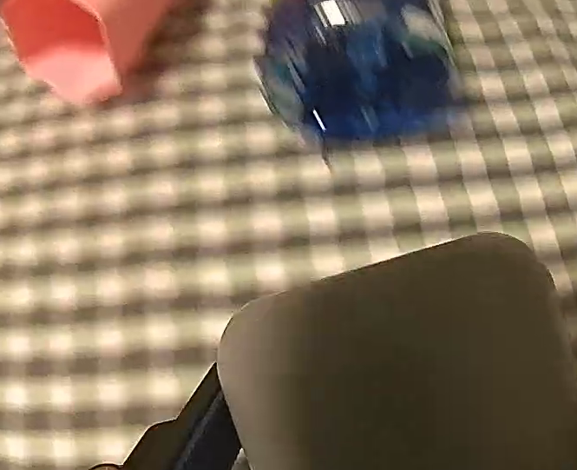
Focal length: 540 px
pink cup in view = Yes
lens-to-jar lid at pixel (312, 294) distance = No jar lid in view
